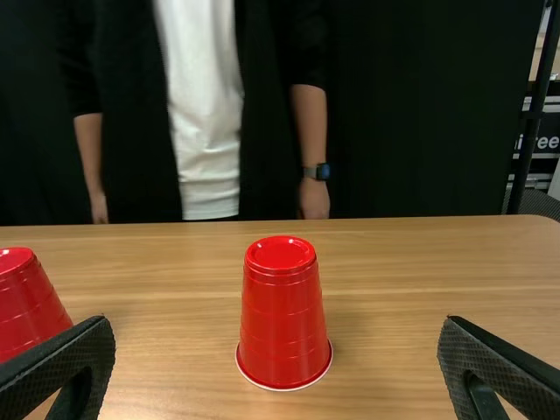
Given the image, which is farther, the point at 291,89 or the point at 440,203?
the point at 440,203

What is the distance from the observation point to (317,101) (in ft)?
2.135

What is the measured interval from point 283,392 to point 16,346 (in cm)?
24.0

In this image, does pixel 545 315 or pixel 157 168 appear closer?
pixel 545 315

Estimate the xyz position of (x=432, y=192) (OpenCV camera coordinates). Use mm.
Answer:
(462, -54, 988)

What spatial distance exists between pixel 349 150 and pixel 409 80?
0.743ft

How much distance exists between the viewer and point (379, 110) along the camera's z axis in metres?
0.878

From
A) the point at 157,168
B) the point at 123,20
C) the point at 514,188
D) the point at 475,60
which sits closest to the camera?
the point at 123,20

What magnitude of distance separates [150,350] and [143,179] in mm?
406

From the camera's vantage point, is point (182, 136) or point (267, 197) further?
point (267, 197)

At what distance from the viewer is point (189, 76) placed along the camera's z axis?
590 millimetres

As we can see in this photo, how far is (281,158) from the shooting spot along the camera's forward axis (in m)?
0.670

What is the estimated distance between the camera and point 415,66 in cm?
84.5

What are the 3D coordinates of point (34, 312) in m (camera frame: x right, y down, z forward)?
(-0.217, 0.092, 0.304)

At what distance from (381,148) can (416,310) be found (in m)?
0.612

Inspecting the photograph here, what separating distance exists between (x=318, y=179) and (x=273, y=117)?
0.493ft

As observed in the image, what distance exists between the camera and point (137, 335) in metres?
0.372

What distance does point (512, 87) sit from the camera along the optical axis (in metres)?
0.890

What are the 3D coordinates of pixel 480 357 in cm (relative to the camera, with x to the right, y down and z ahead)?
(4.6, 3.3, 7.5)

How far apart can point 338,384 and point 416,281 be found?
0.661 feet

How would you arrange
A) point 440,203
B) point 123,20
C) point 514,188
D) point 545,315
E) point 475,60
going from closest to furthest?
point 545,315, point 123,20, point 475,60, point 440,203, point 514,188

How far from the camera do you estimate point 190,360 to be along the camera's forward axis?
336mm

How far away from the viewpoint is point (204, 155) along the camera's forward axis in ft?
2.123
